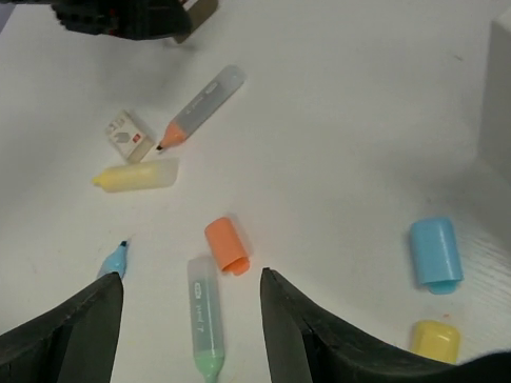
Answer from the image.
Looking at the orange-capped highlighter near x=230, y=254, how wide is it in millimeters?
around 25 millimeters
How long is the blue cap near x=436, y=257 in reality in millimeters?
around 46 millimeters
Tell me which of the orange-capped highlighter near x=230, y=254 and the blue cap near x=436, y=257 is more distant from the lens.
the orange-capped highlighter
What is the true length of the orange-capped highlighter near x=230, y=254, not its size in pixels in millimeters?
around 46 millimeters
